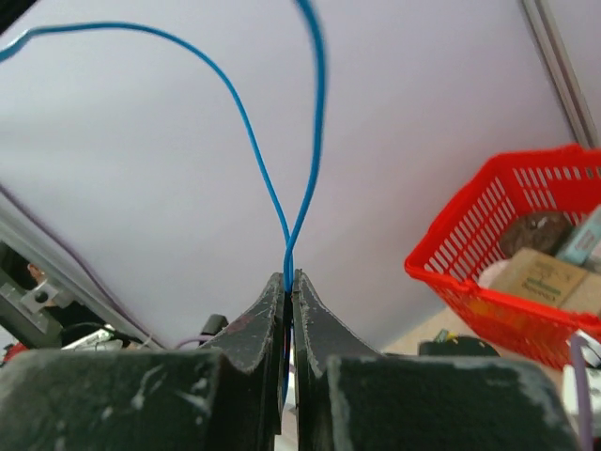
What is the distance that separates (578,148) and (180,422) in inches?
29.28

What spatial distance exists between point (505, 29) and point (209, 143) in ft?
1.92

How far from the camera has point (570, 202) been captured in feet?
2.17

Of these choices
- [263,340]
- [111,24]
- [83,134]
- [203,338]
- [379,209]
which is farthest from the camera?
[379,209]

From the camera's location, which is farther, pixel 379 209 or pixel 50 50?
pixel 379 209

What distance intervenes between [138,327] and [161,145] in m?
0.42

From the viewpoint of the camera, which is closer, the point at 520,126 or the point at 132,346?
the point at 520,126

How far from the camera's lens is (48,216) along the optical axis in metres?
0.70

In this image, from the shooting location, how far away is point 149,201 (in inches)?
28.13

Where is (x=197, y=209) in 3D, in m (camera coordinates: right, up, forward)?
(-0.204, 0.037, 0.733)

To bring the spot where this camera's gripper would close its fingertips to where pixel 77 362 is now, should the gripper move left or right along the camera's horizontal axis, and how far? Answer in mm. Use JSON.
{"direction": "left", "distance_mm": 17}

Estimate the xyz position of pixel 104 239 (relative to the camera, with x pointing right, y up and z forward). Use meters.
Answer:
(-0.394, -0.021, 0.735)

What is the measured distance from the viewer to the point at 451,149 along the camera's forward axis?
747 millimetres

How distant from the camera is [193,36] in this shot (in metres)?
0.61

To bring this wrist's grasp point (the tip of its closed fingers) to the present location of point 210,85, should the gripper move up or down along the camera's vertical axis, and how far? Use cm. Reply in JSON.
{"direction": "up", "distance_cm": 27.2}

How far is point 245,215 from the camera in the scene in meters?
0.75

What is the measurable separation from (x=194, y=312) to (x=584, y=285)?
0.72m

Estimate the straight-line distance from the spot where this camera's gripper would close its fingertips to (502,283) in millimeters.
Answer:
565

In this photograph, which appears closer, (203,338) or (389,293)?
(203,338)

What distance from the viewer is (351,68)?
663 mm

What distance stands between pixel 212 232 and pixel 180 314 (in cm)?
21.6

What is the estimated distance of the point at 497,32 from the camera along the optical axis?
668 mm

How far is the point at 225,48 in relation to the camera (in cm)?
62.7

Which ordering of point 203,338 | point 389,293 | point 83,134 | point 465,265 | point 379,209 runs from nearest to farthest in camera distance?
point 203,338 → point 83,134 → point 465,265 → point 379,209 → point 389,293

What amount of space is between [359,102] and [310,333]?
665mm

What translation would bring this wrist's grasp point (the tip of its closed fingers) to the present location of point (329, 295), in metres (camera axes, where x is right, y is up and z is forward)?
(0.070, -0.134, 0.700)

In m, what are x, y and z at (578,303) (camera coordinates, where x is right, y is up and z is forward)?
(0.387, -0.105, 0.505)
